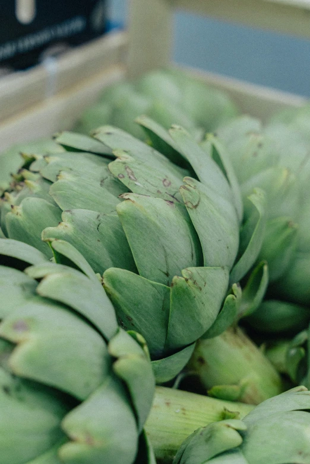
Which of the artichoke stem at [234, 368] and the artichoke leaf at [133, 373] is at the front, depth-wise?
=> artichoke leaf
8 centimeters: is the artichoke stem at [234, 368] wider than that? Yes or no?
=> no
